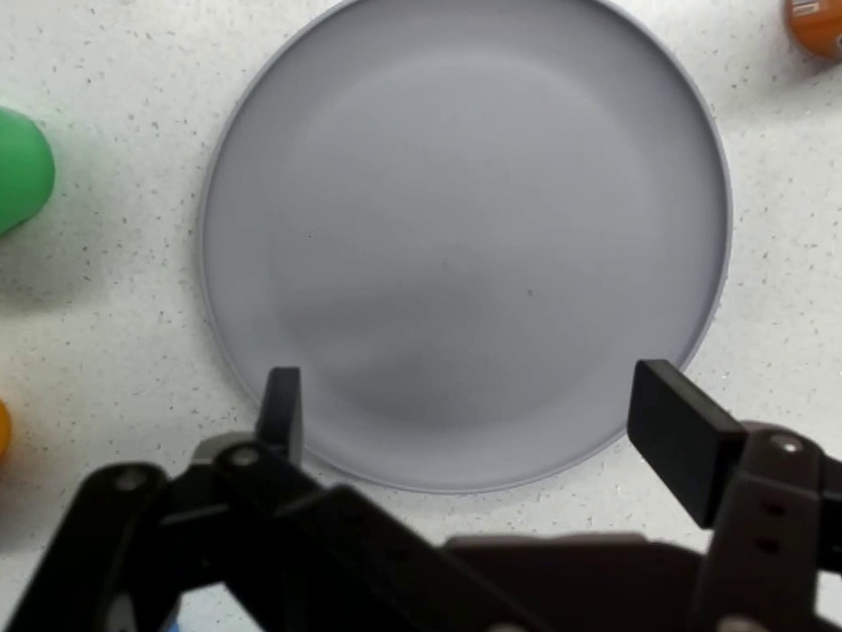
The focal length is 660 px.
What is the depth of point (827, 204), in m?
0.340
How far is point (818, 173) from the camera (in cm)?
33.6
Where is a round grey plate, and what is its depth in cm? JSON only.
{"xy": [465, 211], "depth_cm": 33.8}
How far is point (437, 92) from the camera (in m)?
0.322
